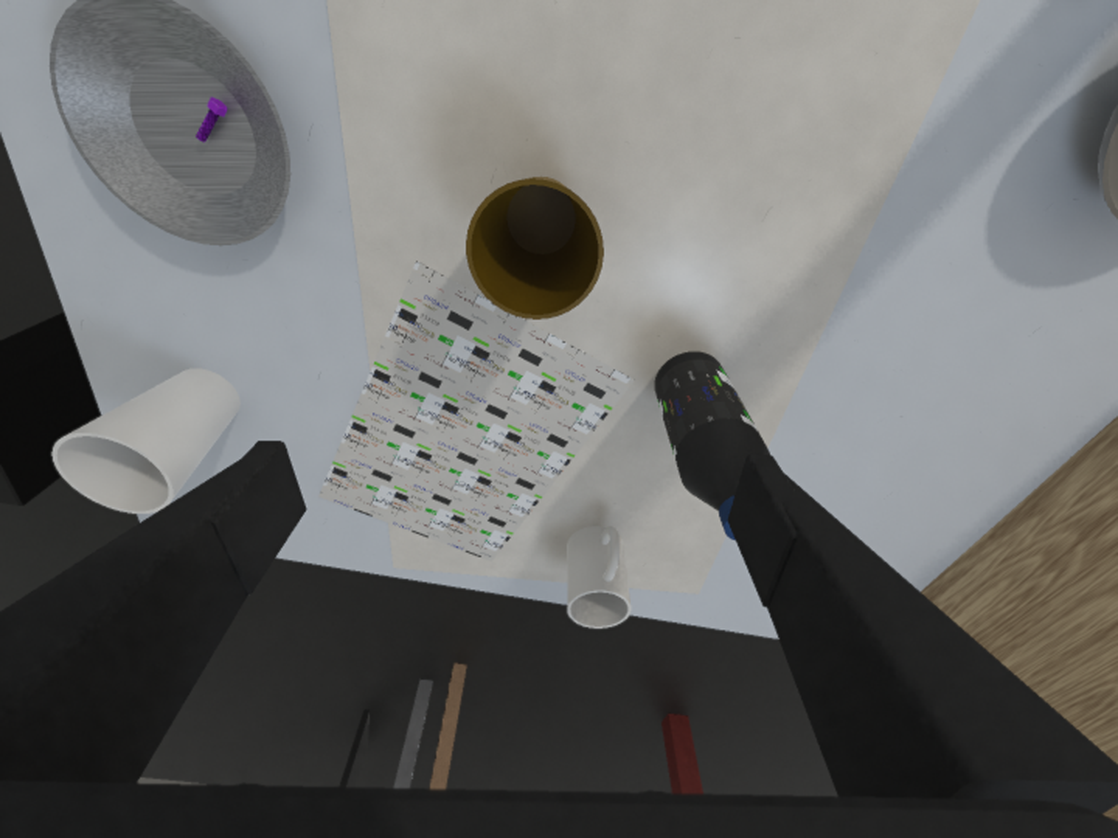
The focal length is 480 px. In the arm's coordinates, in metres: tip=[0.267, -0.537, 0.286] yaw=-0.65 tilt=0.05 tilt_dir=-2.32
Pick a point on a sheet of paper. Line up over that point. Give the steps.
Sheet of paper: pixel (466, 418)
Going straight down, the gripper lands at: (550, 211)
Gap right in the picture ≈ -0.077 m
Gap up in the picture ≈ -0.190 m
Picture right, in the arm's axes = (cos(yaw), sin(yaw)) = (cos(-0.65), sin(-0.65)) = (0.796, -0.605)
Picture up, in the arm's axes = (-sin(yaw), cos(yaw)) = (0.605, 0.796)
Move = gap right × picture right + gap up × picture up = -0.077 × (0.796, -0.605) + (-0.190) × (0.605, 0.796) = (-0.176, -0.105) m
New position = tip + move = (0.267, -0.537) + (-0.176, -0.105) = (0.091, -0.642) m
Distance to move = √((-0.176)² + (-0.105)²) = 0.205 m
Lined up before moving (within 0.02 m)? 0.205 ≥ 0.02, so no
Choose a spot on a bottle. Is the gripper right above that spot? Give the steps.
Bottle: pixel (707, 429)
Going straight down, the gripper lands at: (550, 211)
Gap right in the picture ≈ 0.113 m
Gap up in the picture ≈ -0.115 m
Picture right, in the arm's axes = (cos(yaw), sin(yaw)) = (cos(-0.65), sin(-0.65)) = (0.796, -0.605)
Picture up, in the arm's axes = (-sin(yaw), cos(yaw)) = (0.605, 0.796)
Move = gap right × picture right + gap up × picture up = 0.113 × (0.796, -0.605) + (-0.115) × (0.605, 0.796) = (0.020, -0.160) m
New position = tip + move = (0.267, -0.537) + (0.020, -0.160) = (0.287, -0.697) m
Distance to move = √(0.020² + (-0.160)²) = 0.161 m
Lined up (within 0.02 m)? 0.161 ≥ 0.02, so no
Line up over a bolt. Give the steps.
Bolt: pixel (211, 118)
Going straight down, the gripper lands at: (550, 211)
Gap right in the picture ≈ -0.223 m
Gap up in the picture ≈ 0.050 m
Picture right, in the arm's axes = (cos(yaw), sin(yaw)) = (cos(-0.65), sin(-0.65)) = (0.796, -0.605)
Picture up, in the arm's axes = (-sin(yaw), cos(yaw)) = (0.605, 0.796)
Move = gap right × picture right + gap up × picture up = -0.223 × (0.796, -0.605) + 0.050 × (0.605, 0.796) = (-0.147, 0.175) m
New position = tip + move = (0.267, -0.537) + (-0.147, 0.175) = (0.120, -0.362) m
Distance to move = √((-0.147)² + 0.175²) = 0.229 m
Lined up before moving (within 0.02 m)? 0.229 ≥ 0.02, so no
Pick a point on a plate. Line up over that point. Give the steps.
Plate: pixel (156, 112)
Going straight down, the gripper lands at: (550, 211)
Gap right in the picture ≈ -0.263 m
Gap up in the picture ≈ 0.052 m
Picture right, in the arm's axes = (cos(yaw), sin(yaw)) = (cos(-0.65), sin(-0.65)) = (0.796, -0.605)
Picture up, in the arm's axes = (-sin(yaw), cos(yaw)) = (0.605, 0.796)
Move = gap right × picture right + gap up × picture up = -0.263 × (0.796, -0.605) + 0.052 × (0.605, 0.796) = (-0.178, 0.201) m
New position = tip + move = (0.267, -0.537) + (-0.178, 0.201) = (0.089, -0.336) m
Distance to move = √((-0.178)² + 0.201²) = 0.268 m
Lined up before moving (within 0.02 m)? 0.268 ≥ 0.02, so no
